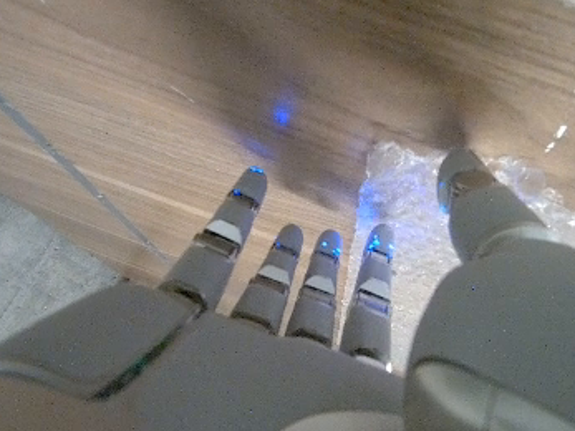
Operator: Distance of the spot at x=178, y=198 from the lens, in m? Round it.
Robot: 0.31 m
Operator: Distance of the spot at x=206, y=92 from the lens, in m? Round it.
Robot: 0.18 m
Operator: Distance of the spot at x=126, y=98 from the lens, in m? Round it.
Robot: 0.21 m
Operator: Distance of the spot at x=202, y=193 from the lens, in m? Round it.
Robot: 0.28 m
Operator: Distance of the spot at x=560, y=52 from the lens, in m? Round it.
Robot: 0.10 m
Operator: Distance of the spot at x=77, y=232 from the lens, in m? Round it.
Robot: 0.60 m
